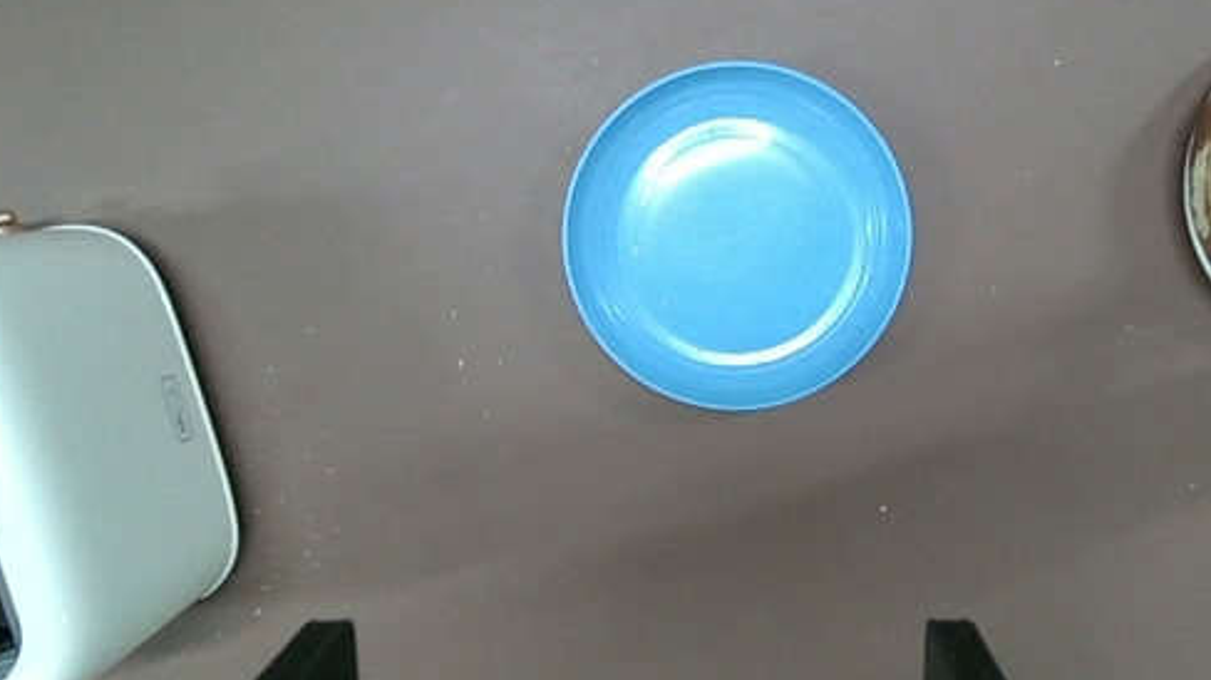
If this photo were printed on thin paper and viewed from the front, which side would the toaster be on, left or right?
left
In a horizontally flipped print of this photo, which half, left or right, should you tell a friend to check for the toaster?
right
